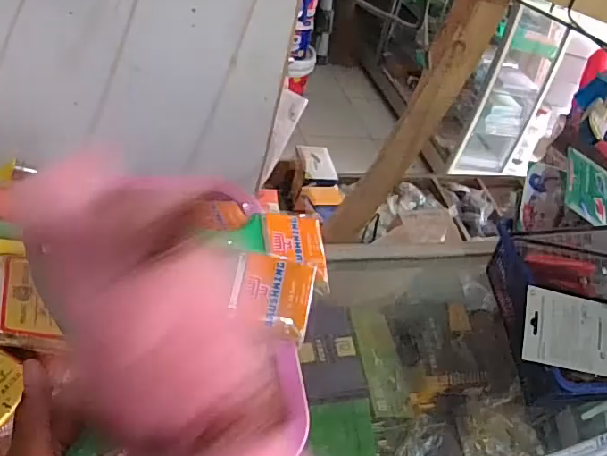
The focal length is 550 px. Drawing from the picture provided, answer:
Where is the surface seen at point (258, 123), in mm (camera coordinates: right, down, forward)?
(-50, -123, 643)

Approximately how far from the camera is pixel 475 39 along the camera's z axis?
0.630 metres

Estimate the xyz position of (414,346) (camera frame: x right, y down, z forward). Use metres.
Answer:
(0.188, 0.186, 0.873)

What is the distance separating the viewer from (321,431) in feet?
2.341

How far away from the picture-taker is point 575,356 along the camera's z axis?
0.602m

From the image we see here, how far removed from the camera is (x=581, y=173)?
670mm

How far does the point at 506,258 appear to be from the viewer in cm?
74.6

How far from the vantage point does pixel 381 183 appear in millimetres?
769

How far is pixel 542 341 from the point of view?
0.607 metres

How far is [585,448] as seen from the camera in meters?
0.644

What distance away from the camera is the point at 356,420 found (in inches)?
29.13
